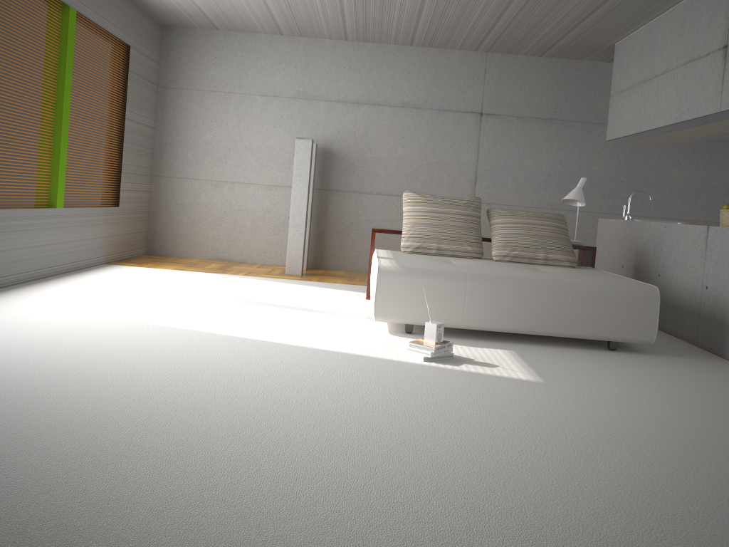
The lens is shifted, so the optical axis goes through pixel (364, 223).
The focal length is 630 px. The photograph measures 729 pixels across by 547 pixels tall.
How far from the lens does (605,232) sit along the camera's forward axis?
7.51 meters

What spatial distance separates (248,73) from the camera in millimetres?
8616

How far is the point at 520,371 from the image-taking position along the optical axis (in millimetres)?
3925

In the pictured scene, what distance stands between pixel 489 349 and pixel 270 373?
1.76m

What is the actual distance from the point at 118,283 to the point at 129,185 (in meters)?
2.23

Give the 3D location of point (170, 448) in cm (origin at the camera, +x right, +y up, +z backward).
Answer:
(-72, -84, -234)

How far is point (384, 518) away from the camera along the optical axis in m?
1.96

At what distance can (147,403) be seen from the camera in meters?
2.80

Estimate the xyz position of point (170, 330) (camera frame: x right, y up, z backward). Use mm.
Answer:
(-1312, -723, -4256)

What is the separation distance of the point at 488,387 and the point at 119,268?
194 inches

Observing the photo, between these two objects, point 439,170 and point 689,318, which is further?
point 439,170

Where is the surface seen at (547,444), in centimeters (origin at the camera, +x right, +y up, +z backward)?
(78, -95, -270)

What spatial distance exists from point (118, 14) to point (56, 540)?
661 cm

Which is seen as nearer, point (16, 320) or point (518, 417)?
point (518, 417)

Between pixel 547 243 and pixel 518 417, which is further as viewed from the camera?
pixel 547 243

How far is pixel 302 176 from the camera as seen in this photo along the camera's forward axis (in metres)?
7.71

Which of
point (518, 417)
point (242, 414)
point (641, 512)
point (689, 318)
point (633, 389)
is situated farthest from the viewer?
point (689, 318)

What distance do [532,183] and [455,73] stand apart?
184cm

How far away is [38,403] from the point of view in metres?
2.69

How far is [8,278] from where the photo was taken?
5.34 m

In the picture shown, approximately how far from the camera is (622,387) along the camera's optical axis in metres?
3.76

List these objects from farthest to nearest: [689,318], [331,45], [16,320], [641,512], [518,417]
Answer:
[331,45]
[689,318]
[16,320]
[518,417]
[641,512]

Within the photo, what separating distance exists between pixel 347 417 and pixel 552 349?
235cm
